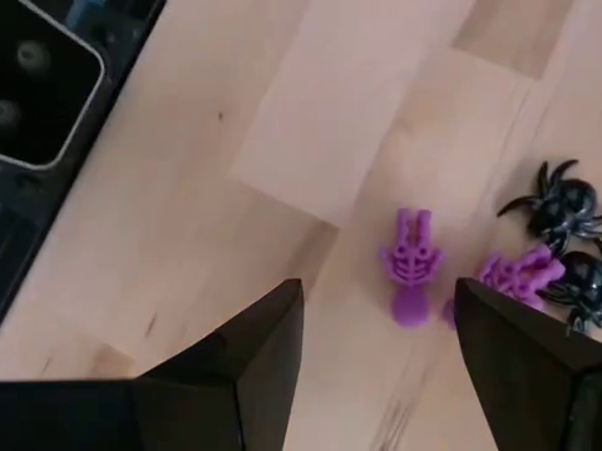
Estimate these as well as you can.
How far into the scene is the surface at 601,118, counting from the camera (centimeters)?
about 11.5 cm

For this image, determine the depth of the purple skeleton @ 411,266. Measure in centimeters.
about 12.0 cm

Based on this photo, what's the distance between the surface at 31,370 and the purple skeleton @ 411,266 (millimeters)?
about 132 mm

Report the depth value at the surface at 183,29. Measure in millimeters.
about 150 mm

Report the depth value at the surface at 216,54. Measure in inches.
about 5.8 in

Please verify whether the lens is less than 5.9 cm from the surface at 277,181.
nope

